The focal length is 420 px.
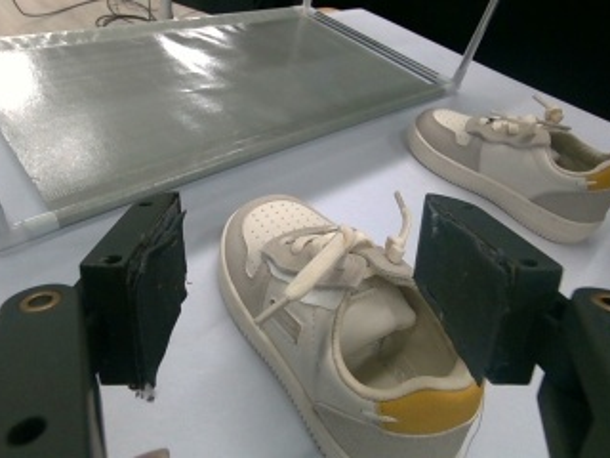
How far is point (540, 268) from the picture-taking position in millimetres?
77

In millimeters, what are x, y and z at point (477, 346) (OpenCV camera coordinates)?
(35, 24, 87)

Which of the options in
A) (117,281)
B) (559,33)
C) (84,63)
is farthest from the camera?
(559,33)

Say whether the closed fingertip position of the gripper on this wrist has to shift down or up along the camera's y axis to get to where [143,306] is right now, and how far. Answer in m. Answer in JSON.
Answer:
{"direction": "down", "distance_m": 0.019}

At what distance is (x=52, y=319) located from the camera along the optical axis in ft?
0.21

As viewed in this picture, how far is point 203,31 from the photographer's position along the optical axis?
1.556 ft

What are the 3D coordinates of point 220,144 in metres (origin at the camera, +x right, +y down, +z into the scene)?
(-0.068, -0.068, 0.326)

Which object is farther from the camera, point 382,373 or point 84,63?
point 84,63

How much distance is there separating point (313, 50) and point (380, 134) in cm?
17.7

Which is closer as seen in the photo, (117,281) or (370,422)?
(117,281)

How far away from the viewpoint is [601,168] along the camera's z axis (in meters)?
0.29

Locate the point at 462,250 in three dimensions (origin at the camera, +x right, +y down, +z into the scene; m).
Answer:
(0.034, 0.005, 0.093)

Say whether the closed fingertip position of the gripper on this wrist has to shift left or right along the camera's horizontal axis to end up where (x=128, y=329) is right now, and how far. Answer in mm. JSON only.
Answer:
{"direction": "left", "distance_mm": 29}

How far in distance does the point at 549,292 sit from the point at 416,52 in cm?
55.9

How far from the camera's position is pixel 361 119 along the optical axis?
0.40m

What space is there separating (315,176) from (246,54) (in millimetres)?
213

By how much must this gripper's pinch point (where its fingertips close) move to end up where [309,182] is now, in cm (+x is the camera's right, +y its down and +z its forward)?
(0.6, -3.1, 21.0)

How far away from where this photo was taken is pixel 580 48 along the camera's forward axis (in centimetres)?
65.4

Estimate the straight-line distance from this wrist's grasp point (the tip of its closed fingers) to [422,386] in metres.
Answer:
0.08

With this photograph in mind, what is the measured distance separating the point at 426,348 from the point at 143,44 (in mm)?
408

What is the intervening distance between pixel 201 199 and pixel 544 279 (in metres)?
0.23

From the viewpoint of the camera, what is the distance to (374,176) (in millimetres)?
341

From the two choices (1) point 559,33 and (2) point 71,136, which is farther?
(1) point 559,33

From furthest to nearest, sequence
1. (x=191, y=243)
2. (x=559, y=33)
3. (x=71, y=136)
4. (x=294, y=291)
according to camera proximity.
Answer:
(x=559, y=33), (x=71, y=136), (x=191, y=243), (x=294, y=291)

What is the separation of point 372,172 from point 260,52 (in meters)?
0.22

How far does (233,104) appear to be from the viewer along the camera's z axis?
0.37m

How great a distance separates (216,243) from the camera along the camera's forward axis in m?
0.26
